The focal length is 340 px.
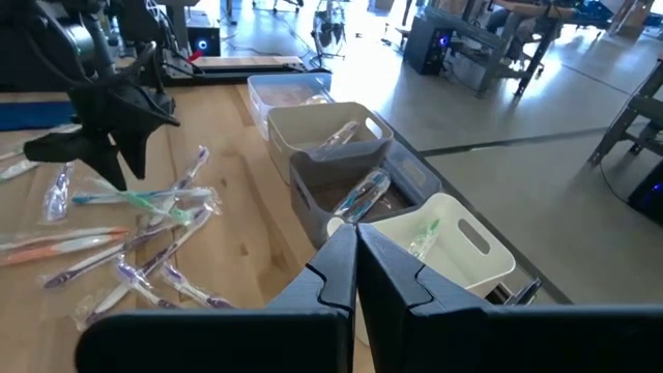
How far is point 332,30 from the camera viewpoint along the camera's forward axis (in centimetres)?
344.2

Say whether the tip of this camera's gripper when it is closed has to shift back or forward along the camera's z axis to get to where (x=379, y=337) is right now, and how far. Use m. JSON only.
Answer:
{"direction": "back", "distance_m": 0.030}

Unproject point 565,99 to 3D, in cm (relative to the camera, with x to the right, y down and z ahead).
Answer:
(240.1, -84.8, 339.8)

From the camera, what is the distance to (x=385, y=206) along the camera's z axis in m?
0.544

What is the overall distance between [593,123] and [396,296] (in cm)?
383.7

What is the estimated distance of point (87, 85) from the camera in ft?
1.060

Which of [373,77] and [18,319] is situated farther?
[373,77]

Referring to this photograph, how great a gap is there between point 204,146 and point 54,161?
0.274 meters

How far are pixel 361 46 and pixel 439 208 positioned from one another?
3.872 m

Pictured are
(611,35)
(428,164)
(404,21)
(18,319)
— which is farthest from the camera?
(611,35)

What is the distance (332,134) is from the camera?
66.6 cm

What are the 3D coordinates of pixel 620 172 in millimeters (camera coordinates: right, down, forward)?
(2093, -77, 2399)

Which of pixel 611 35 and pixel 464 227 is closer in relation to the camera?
pixel 464 227

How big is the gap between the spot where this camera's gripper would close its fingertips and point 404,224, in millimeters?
374

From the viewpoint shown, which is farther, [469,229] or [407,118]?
[407,118]

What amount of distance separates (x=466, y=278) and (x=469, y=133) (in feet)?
7.751

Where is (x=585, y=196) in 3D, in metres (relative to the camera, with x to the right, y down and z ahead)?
(1.627, 0.083, 2.115)

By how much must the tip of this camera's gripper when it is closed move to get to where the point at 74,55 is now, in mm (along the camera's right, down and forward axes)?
(-239, -133, 189)

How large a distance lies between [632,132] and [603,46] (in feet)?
11.150

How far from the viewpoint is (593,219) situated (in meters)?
1.945

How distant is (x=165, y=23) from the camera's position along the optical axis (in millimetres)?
706

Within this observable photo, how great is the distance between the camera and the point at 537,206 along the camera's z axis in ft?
6.476

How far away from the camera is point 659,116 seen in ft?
6.399

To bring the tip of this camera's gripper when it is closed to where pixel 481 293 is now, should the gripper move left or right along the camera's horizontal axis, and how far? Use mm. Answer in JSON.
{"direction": "right", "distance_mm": 161}

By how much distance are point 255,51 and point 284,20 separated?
4.202ft

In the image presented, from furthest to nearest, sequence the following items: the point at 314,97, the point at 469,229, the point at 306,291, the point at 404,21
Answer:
1. the point at 404,21
2. the point at 314,97
3. the point at 469,229
4. the point at 306,291

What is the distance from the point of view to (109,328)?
3.4 centimetres
